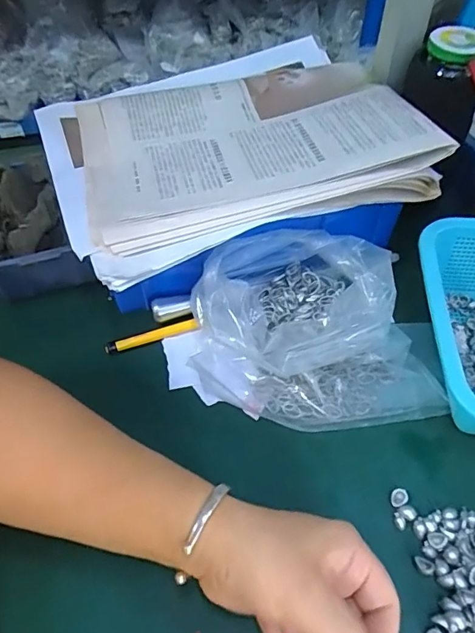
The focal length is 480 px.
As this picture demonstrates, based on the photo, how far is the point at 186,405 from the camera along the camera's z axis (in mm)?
391

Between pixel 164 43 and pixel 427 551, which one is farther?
pixel 164 43

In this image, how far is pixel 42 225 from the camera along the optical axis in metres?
0.445

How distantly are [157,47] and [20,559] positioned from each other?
1921mm

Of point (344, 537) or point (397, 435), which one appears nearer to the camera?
point (344, 537)

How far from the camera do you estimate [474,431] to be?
364 millimetres

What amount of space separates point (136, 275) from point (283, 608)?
0.732 feet

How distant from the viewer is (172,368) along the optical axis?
1.343 feet

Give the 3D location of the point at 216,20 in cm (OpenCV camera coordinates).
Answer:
(-7.3, -103.3, 169.1)

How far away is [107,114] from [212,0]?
1487 mm

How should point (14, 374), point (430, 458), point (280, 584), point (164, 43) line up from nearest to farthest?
point (280, 584) < point (14, 374) < point (430, 458) < point (164, 43)

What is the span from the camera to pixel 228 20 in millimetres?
1674

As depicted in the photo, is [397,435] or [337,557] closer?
[337,557]

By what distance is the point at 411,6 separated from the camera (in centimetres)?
40.4

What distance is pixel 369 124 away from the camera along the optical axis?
39.7cm

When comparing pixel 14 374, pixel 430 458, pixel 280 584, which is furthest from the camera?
pixel 430 458

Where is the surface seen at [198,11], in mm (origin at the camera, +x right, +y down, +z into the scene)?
(-134, -1063, 1688)

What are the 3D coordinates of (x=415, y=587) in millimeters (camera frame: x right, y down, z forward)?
(113, 172, 308)

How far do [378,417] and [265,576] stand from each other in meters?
0.178

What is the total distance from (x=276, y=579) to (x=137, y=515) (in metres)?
0.082

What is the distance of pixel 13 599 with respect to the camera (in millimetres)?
305

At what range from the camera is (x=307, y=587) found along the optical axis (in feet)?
0.749

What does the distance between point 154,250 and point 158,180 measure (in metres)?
0.069
